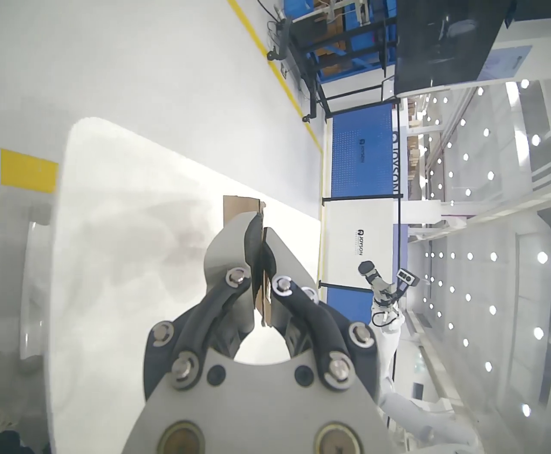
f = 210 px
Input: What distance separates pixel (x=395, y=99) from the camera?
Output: 122.1 in
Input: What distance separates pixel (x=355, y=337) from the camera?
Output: 2.7 in
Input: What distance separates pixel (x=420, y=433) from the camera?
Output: 23.1 in
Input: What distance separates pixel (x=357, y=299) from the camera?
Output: 125.4 in
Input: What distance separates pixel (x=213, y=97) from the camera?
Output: 47.8 in
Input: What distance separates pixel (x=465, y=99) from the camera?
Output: 151.2 in
